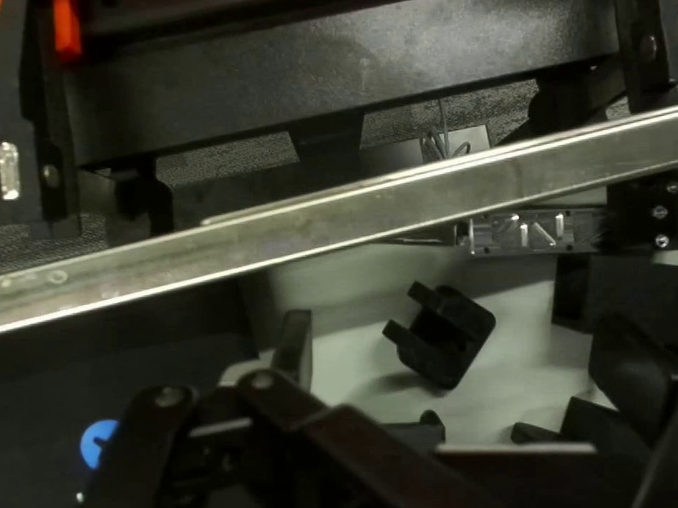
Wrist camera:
- more remote of the surface at [666, 128] and the surface at [390, 398]: the surface at [390, 398]
- more remote of the surface at [169, 351] and the surface at [588, 457]: the surface at [169, 351]
- more remote of the surface at [477, 456] and the surface at [563, 144]: the surface at [563, 144]
- 3D distance between the surface at [390, 398] and the surface at [666, 128]: 15.3cm
- measured depth of the surface at [499, 222]: 22.8cm
- est. distance the surface at [499, 222] to the surface at [169, 351]: 14.8cm
